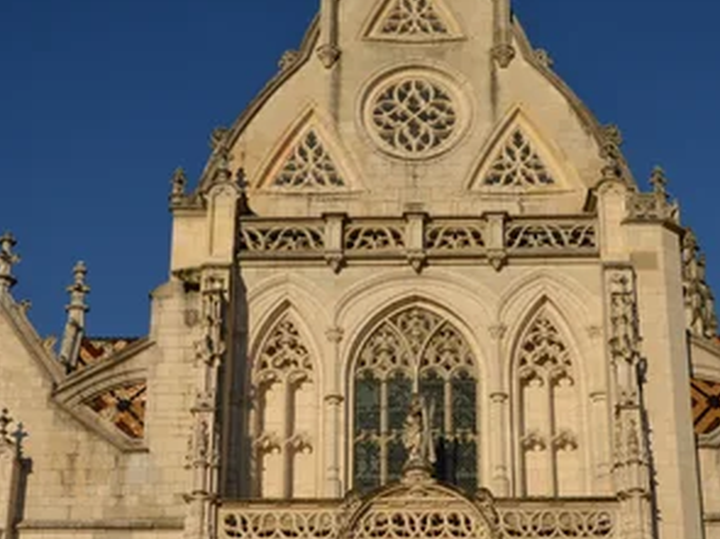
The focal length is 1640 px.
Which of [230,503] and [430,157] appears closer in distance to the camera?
[230,503]

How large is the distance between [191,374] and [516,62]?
7760 mm

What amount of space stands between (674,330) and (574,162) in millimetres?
3482

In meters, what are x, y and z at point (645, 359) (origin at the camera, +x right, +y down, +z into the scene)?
(4.30, 1.36, 24.59)

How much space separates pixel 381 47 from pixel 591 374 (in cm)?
697

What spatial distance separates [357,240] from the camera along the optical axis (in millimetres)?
25593

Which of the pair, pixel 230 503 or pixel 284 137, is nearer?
pixel 230 503

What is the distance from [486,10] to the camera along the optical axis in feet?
92.5

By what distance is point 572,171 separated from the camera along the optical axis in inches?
1051

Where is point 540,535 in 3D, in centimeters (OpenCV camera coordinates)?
(250, 368, 2256)

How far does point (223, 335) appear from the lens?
957 inches

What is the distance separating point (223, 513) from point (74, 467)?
274cm

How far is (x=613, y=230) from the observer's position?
998 inches

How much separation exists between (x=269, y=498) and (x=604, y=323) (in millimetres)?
5673

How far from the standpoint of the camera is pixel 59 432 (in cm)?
2448

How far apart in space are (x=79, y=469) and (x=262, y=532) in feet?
10.5

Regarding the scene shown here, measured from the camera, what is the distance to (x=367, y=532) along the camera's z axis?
22.5 metres

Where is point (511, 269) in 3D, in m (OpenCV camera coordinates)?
(2.34, 0.00, 25.37)

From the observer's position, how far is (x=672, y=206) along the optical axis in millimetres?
25929

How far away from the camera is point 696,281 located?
33.5 m
